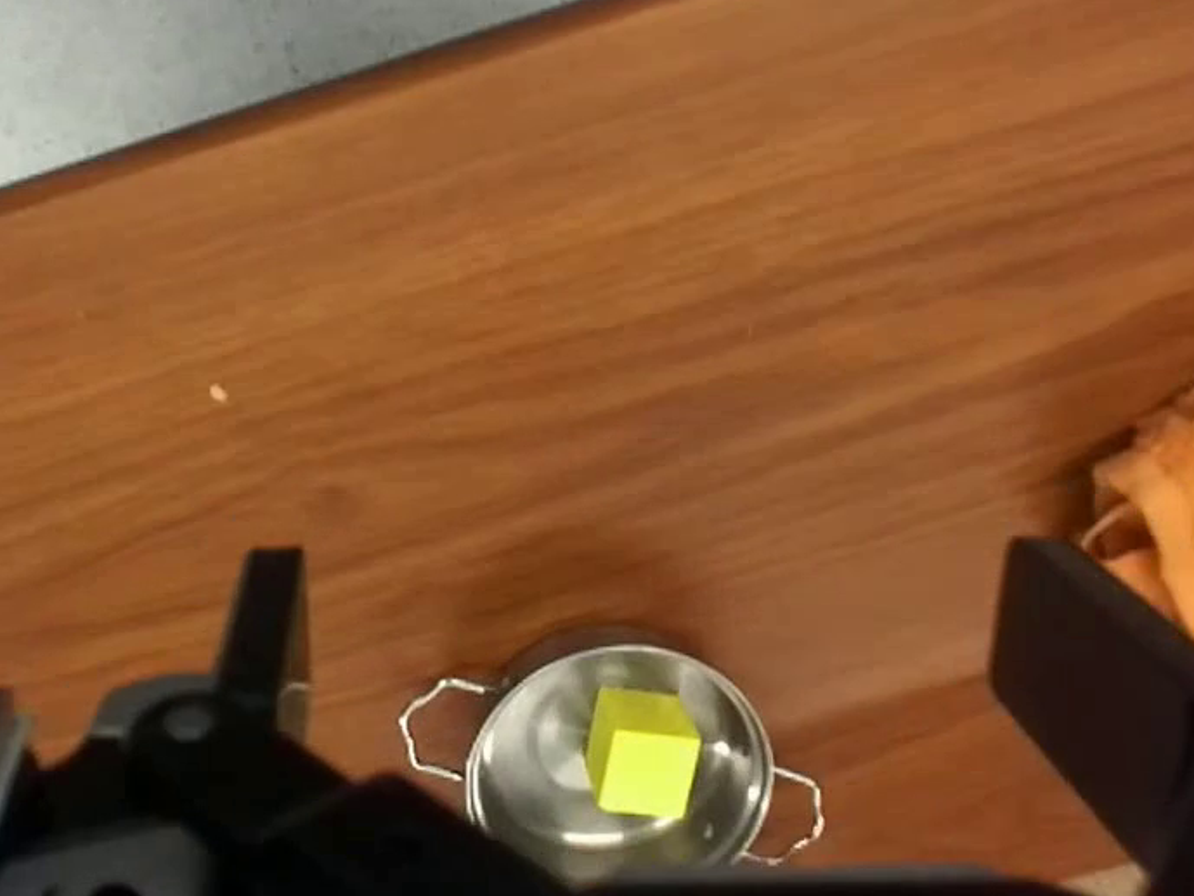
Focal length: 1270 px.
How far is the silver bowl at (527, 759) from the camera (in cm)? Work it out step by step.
Physical size: about 11.8 cm
Edges: (428, 773), (766, 739)
Size in the image = sqrt((766 - 428)^2 + (773 - 739)^2) = 340 px
Depth = focal length * physical size / size in the image = 1270 * 11.8 / 340 = 44.1 cm
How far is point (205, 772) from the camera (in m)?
0.107
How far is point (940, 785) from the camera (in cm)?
46.0
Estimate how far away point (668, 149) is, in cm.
38.9
